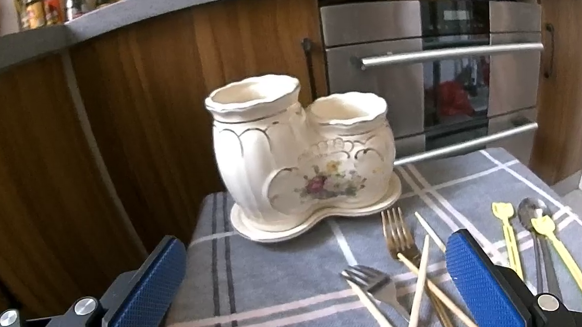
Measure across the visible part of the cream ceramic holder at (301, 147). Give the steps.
Physical size ≈ 16.7 cm
Opposite edges: (218, 169), (392, 131)
Size in pixels = √((392 − 218)² + (169 − 131)²) = 178 px
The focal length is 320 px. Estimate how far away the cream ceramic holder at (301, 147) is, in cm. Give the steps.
Depth = focal length × physical size ÷ size in pixels = 320 × 16.7 ÷ 178 = 30.0 cm
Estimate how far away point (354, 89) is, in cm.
61.2
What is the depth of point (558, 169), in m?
0.896
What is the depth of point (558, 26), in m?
0.665
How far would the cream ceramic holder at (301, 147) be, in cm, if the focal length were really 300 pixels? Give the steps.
Depth = focal length × physical size ÷ size in pixels = 300 × 16.7 ÷ 178 = 28.1 cm
